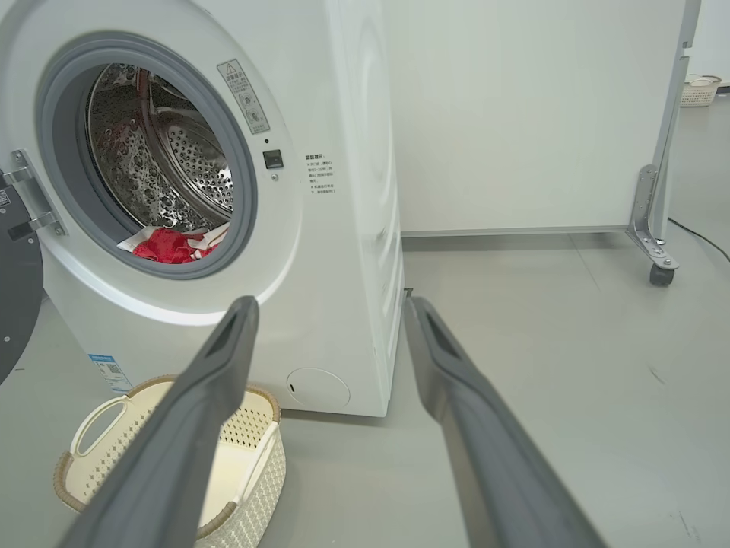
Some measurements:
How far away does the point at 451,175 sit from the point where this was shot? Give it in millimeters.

994 millimetres

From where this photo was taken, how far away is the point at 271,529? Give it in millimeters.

495 millimetres

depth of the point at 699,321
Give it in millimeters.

810 millimetres

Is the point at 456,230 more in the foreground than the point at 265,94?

no

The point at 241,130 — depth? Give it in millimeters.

429 millimetres

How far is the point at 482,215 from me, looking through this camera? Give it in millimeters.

1045 millimetres

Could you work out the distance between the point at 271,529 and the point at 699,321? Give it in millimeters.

898 millimetres

